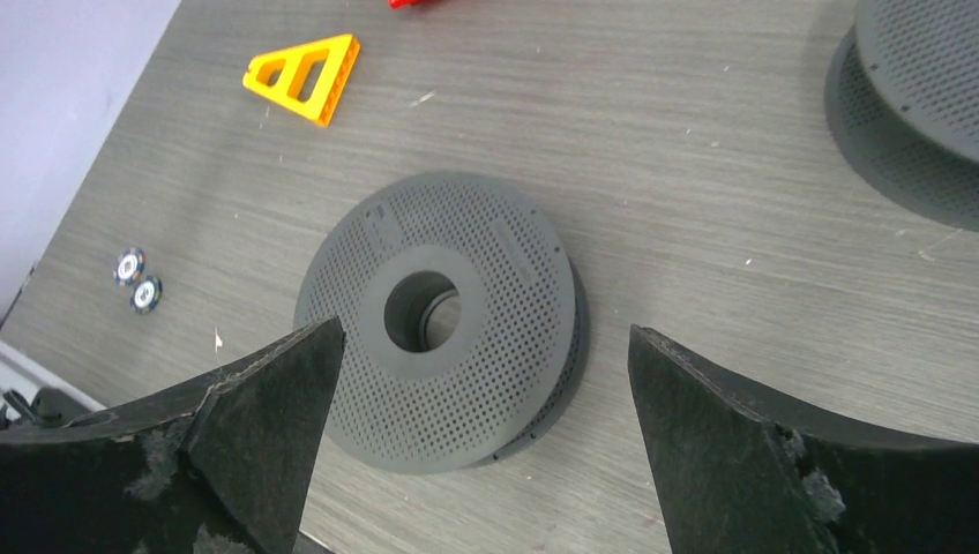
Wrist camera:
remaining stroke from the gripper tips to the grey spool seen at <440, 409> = 1.9 inches
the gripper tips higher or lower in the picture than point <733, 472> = higher
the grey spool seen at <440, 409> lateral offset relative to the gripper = 1.1 inches to the left
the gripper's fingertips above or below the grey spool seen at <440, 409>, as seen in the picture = above
